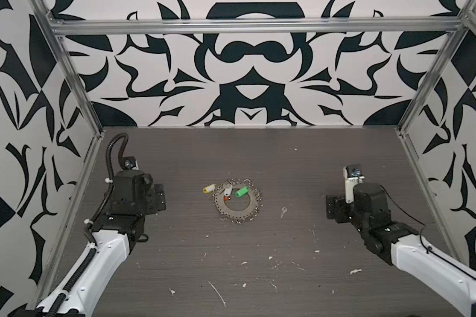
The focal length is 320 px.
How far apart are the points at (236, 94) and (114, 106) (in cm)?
45.5
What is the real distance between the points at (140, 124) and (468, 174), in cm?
111.4
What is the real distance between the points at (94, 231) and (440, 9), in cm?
106.8
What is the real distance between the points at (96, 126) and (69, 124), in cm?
15.1
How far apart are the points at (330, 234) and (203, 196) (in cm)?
40.8
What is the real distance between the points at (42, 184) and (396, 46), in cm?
116.0
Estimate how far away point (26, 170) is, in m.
0.872
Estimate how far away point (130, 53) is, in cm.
102.5
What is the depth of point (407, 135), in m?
1.278
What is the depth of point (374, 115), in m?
1.244
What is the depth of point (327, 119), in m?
1.250
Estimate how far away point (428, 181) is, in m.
1.132
